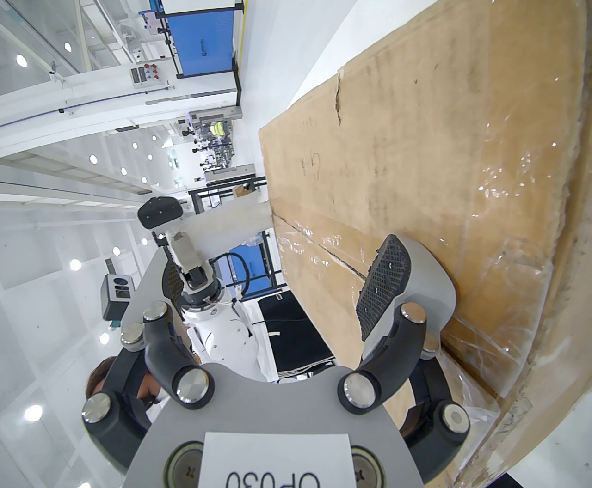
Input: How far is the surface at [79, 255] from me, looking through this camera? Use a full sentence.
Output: From the look of it, the surface at [79, 255] is 4.23 metres from the camera.
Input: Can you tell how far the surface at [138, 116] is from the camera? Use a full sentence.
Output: The surface at [138, 116] sits 3.75 metres from the camera.
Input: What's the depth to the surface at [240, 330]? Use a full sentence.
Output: The photo places the surface at [240, 330] at a depth of 0.38 metres.
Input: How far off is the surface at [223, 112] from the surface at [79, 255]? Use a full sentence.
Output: Measured point to point, the surface at [79, 255] and the surface at [223, 112] are 3.99 metres apart.
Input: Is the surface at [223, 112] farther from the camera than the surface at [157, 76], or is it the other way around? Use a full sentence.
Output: Of the surface at [223, 112] and the surface at [157, 76], the more remote from the camera is the surface at [223, 112].
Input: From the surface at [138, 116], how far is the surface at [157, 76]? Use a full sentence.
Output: In the real scene, the surface at [138, 116] and the surface at [157, 76] are separated by 0.74 metres, point to point.
